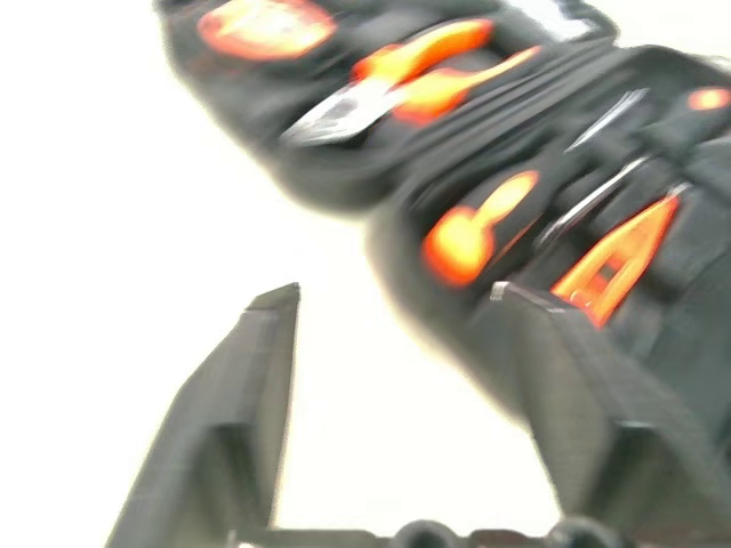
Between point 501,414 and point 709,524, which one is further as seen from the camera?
point 501,414

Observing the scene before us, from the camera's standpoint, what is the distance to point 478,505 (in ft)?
0.367

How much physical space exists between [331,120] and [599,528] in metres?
0.146

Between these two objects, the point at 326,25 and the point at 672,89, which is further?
the point at 672,89

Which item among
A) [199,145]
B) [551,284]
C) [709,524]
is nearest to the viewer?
[709,524]

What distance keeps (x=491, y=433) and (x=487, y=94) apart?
0.450ft

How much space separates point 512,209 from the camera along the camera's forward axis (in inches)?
6.09

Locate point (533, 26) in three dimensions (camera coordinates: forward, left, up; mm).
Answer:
(246, -93, 136)

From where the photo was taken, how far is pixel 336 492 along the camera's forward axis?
4.43 inches

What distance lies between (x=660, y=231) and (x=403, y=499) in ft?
0.436

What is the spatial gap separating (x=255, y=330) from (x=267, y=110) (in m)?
0.091

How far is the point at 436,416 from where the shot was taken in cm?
12.5

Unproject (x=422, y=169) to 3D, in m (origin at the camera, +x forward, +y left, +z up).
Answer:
(0.157, -0.020, 0.036)

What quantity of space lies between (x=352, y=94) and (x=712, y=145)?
16.7 centimetres

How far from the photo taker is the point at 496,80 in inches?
7.77

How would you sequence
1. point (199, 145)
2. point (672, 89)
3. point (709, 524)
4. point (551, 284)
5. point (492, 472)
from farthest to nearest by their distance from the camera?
point (672, 89), point (199, 145), point (551, 284), point (492, 472), point (709, 524)

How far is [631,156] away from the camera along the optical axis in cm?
18.9

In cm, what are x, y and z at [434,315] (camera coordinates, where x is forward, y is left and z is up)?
(13.0, -2.0, -1.2)

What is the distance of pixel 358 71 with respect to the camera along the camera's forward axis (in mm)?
190

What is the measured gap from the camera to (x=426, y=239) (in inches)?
5.78

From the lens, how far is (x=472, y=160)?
168 mm

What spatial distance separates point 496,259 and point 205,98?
0.132 metres
